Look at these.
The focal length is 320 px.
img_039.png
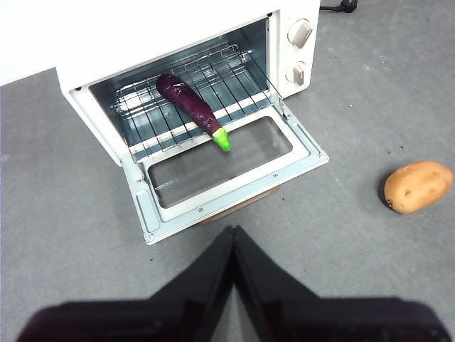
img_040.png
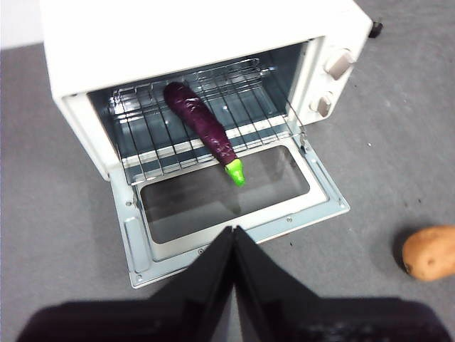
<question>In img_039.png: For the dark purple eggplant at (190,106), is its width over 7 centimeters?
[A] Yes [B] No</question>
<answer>[B]</answer>
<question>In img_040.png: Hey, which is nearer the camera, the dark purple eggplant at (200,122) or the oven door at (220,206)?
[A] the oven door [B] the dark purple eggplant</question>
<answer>[B]</answer>
